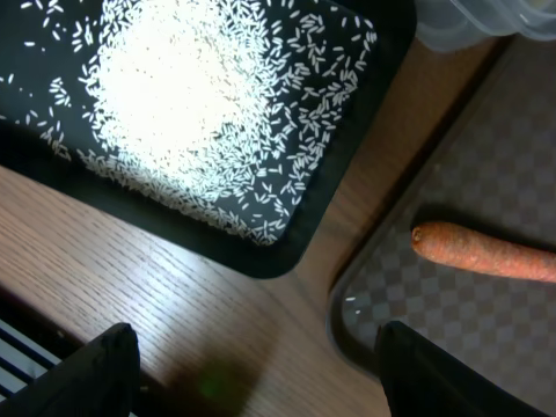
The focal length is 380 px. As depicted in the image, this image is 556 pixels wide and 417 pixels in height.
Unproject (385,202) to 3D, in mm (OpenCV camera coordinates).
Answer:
(75, -4, 270)

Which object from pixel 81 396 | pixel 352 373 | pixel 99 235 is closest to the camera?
pixel 81 396

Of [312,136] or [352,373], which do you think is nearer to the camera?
[312,136]

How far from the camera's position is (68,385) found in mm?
61

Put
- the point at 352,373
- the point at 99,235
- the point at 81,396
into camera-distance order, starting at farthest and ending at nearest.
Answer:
the point at 352,373
the point at 99,235
the point at 81,396

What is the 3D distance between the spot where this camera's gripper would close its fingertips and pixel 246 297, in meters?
0.188

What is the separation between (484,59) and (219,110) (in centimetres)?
17.8

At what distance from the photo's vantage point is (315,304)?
282mm

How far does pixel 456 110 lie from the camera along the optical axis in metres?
0.260

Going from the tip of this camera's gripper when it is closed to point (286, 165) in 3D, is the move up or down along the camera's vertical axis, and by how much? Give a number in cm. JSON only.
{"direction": "up", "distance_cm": 6.4}

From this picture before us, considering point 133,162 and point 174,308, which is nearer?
point 133,162

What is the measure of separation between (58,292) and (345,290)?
21.5 cm

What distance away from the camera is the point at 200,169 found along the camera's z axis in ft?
0.842

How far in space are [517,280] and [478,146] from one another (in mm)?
103

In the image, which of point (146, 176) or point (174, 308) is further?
point (174, 308)

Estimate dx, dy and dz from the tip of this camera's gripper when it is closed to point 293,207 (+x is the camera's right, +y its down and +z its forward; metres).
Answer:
(0.017, -0.034, 0.169)

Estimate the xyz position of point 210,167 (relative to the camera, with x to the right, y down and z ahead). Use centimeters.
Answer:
(-4.7, -2.8, 25.6)

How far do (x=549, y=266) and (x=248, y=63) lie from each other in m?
0.244

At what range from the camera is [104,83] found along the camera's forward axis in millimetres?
244

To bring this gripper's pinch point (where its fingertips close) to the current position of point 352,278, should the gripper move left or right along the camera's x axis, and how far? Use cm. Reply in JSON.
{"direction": "right", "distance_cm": 6.0}

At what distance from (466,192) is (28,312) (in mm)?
334

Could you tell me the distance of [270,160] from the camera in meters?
0.257

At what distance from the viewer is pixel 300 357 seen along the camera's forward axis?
0.290 meters

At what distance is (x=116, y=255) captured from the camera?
10.62 inches

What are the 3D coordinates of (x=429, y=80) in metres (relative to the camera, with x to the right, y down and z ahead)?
(0.100, -0.085, 0.256)

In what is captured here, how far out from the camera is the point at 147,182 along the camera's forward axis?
0.842 feet
